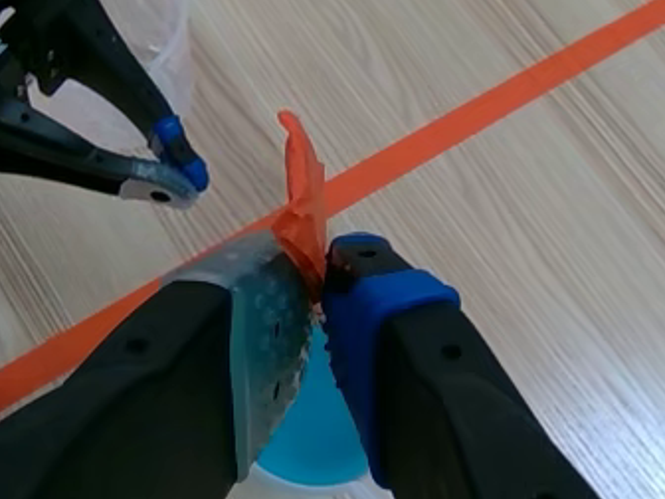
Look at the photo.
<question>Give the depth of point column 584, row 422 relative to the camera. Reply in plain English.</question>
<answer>Around 411 mm.</answer>
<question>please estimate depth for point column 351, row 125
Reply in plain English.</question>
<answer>It's 464 mm away.</answer>
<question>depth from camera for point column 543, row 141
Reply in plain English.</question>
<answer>466 mm, roughly.</answer>
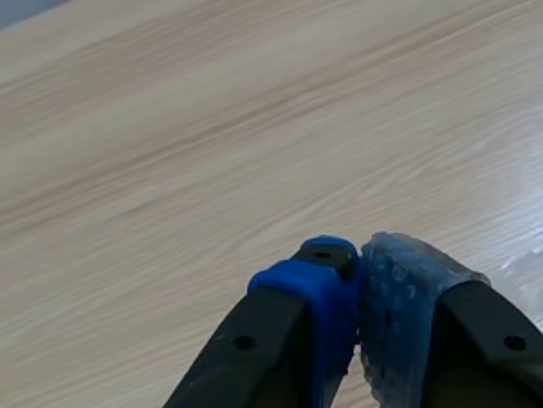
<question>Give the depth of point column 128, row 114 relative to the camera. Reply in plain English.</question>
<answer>Around 517 mm.</answer>
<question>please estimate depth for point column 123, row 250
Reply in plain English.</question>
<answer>It's 445 mm away.</answer>
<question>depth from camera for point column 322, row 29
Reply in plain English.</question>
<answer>523 mm, roughly.</answer>
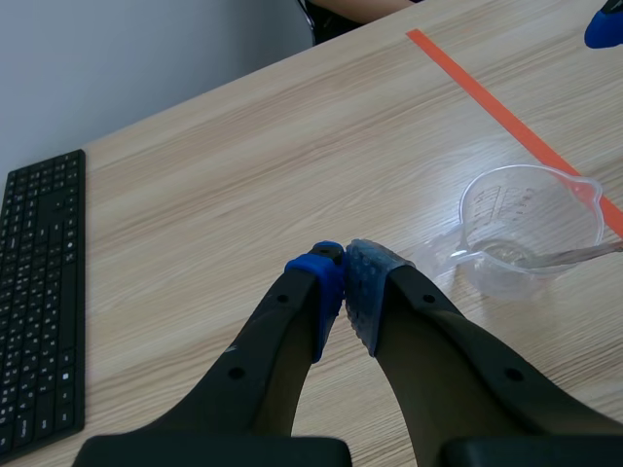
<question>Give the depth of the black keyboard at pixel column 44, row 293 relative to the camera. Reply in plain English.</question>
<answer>Around 433 mm.</answer>
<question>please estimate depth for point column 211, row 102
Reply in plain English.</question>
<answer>It's 578 mm away.</answer>
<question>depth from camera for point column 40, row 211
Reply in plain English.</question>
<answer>508 mm, roughly.</answer>
